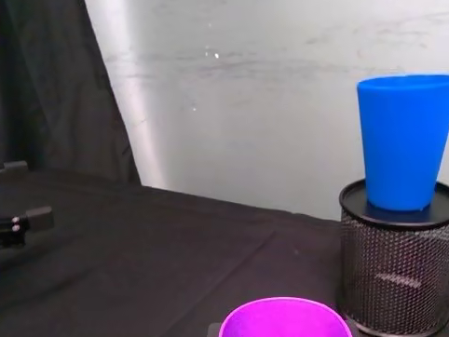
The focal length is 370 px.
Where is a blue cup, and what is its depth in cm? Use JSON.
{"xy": [406, 111], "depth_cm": 21.4}
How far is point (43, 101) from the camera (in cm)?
78.1
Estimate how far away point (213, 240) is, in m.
0.431
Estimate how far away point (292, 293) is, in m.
0.333
